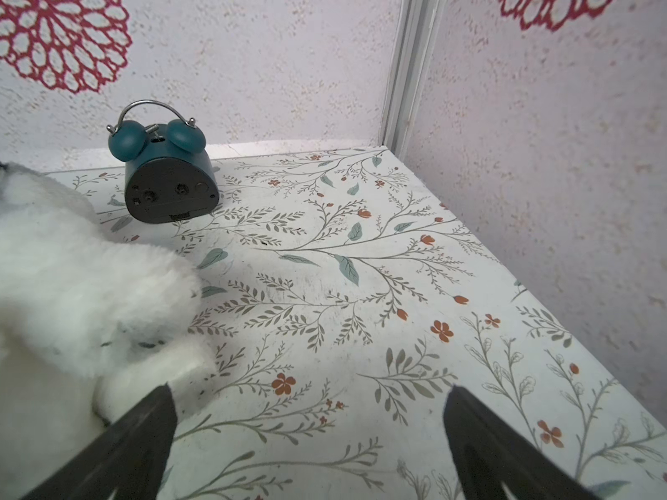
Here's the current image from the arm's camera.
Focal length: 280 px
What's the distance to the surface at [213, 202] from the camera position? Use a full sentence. The surface at [213, 202] lies at roughly 29.5 centimeters from the camera.
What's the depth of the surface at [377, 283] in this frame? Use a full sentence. The surface at [377, 283] has a depth from the camera of 25.7 centimeters.
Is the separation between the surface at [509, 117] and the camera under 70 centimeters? Yes
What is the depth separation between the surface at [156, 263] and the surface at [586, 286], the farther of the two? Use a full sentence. The distance from the camera to the surface at [586, 286] minus the distance to the surface at [156, 263] comes out to 15.8 centimeters.
